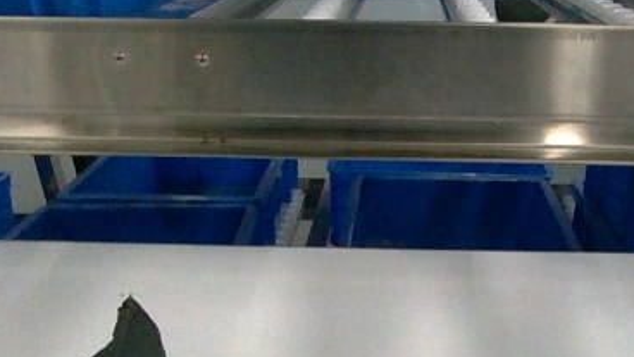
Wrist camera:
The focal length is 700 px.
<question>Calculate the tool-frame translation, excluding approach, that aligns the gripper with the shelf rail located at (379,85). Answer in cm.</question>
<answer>1.7 left; 11.6 down</answer>
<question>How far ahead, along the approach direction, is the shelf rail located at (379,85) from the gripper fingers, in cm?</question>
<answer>37.9</answer>
